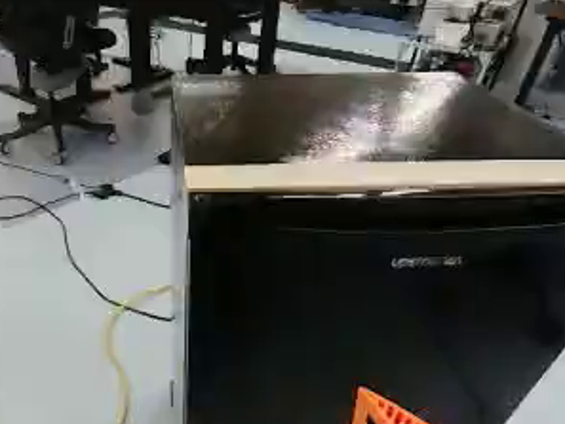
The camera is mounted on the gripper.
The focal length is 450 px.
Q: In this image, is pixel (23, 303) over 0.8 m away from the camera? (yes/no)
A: Yes
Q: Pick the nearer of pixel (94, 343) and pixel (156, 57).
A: Pixel (94, 343)
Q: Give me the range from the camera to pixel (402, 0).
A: 5.9 m
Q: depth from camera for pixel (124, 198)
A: 2.0 m
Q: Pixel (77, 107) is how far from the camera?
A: 2.8 m
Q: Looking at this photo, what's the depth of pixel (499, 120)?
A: 0.7 m
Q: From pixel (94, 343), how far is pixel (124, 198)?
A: 0.9 m
